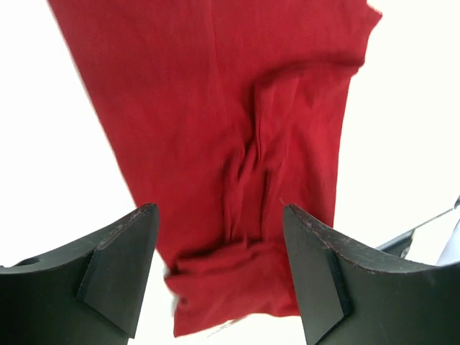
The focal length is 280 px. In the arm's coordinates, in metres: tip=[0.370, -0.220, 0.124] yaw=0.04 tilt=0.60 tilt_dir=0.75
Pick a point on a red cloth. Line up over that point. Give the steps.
Red cloth: at (219, 96)
Spot straight below the gripper: (164, 139)
Error right in the picture ≈ 0.049 m
Error up in the picture ≈ 0.030 m
Picture right, in the arm's axes = (cos(yaw), sin(yaw)) = (cos(0.04), sin(0.04)) = (0.999, 0.040)
Picture up, in the arm's axes = (-sin(yaw), cos(yaw)) = (-0.040, 0.999)
Move = error right * picture right + error up * picture up = 0.049 * (0.999, 0.040) + 0.030 * (-0.040, 0.999) = (0.048, 0.032) m
Goal = tip + move = (0.370, -0.220) + (0.048, 0.032) = (0.418, -0.188) m
Length of the move = sqrt(0.048^2 + 0.032^2) = 0.058 m
Lined up already (within 0.02 m)? 0.058 >= 0.02, so no
